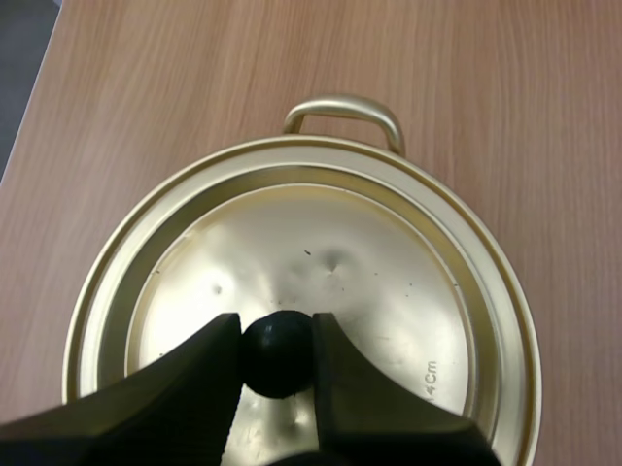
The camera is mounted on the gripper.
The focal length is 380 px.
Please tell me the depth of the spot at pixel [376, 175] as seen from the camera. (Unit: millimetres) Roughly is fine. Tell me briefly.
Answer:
The spot at pixel [376, 175] lies at roughly 141 millimetres from the camera.
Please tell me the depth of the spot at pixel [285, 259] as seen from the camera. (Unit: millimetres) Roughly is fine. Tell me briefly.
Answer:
The spot at pixel [285, 259] lies at roughly 144 millimetres from the camera.
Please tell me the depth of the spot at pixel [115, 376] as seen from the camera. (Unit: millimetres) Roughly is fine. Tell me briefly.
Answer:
The spot at pixel [115, 376] lies at roughly 138 millimetres from the camera.
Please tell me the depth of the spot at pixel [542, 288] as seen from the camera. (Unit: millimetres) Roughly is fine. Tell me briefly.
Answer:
The spot at pixel [542, 288] lies at roughly 205 millimetres from the camera.
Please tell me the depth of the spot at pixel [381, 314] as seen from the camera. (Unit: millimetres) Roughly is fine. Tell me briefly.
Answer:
The spot at pixel [381, 314] lies at roughly 137 millimetres from the camera.
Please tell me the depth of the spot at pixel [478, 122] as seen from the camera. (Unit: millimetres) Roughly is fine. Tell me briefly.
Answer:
The spot at pixel [478, 122] lies at roughly 230 millimetres from the camera.
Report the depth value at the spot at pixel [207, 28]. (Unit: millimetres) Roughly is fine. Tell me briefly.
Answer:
The camera sees the spot at pixel [207, 28] at a depth of 269 millimetres.
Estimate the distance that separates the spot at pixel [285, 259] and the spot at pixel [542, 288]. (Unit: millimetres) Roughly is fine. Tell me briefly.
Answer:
Between the spot at pixel [285, 259] and the spot at pixel [542, 288], the distance is 150 millimetres.
